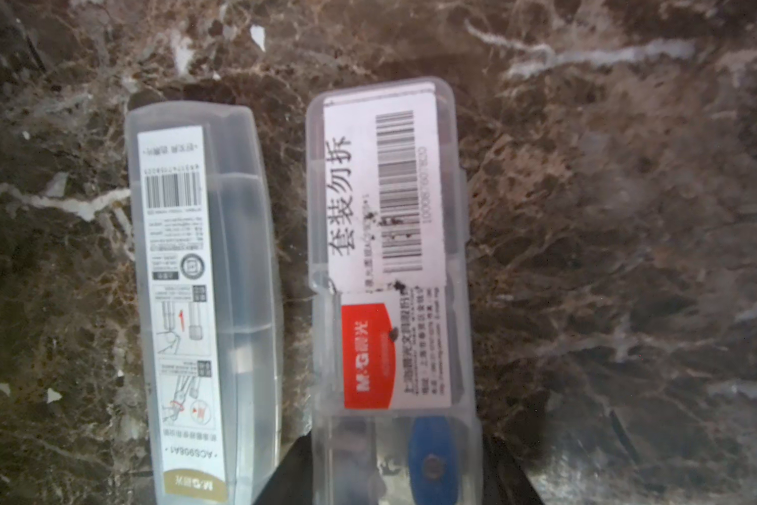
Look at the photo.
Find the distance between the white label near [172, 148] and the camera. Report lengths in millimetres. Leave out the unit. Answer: 104
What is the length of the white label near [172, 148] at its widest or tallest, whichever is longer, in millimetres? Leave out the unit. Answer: 110
